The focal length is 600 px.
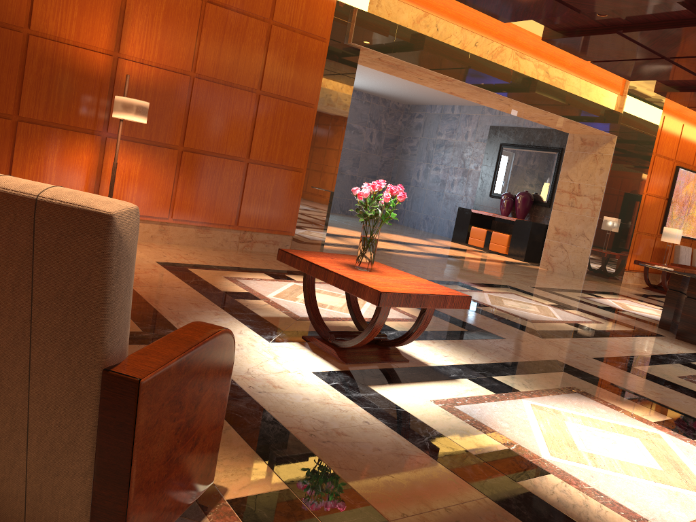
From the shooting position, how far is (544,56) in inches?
380

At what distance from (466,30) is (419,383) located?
6511mm

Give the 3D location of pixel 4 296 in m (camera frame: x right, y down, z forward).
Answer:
(-0.82, 0.14, 1.44)

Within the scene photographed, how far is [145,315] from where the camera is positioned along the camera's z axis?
3.87 meters

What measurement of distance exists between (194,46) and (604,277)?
29.5 feet

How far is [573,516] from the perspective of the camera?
2.31m

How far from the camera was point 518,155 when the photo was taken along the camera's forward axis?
14.2 meters

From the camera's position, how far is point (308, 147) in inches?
295

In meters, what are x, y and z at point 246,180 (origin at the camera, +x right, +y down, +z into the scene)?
(-1.19, -0.66, 7.07)

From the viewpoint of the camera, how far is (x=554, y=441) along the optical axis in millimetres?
3029

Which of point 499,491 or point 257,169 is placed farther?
point 257,169

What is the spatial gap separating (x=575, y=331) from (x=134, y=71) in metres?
5.19

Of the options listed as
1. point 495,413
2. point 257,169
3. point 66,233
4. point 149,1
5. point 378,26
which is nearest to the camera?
point 66,233

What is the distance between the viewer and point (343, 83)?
7627mm

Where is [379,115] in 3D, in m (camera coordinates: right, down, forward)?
(0.91, -3.47, 17.27)

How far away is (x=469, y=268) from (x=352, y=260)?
5.83 metres

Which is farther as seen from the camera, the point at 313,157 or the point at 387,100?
the point at 387,100

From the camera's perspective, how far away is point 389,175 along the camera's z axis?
58.7 feet

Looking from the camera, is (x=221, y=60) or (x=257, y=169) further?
(x=257, y=169)

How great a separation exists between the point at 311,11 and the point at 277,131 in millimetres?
1470

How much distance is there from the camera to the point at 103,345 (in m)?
1.40

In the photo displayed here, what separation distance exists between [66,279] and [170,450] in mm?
552

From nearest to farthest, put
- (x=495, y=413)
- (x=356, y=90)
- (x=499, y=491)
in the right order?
(x=499, y=491)
(x=495, y=413)
(x=356, y=90)
